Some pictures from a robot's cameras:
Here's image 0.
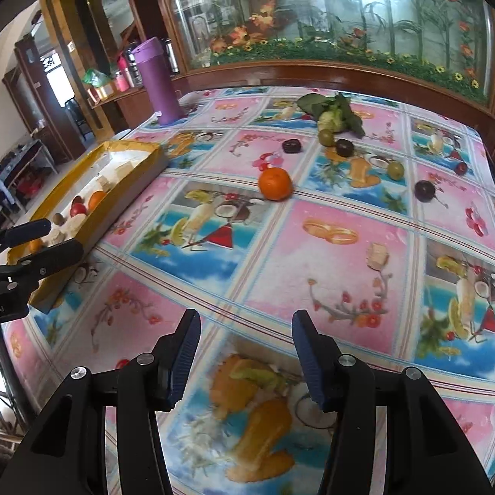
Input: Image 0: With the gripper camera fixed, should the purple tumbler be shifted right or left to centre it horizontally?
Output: Right.
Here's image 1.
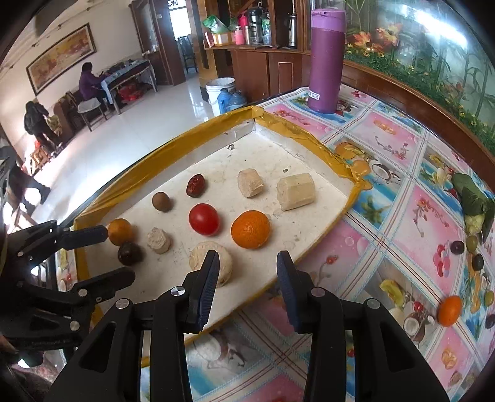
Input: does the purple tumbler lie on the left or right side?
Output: Right.
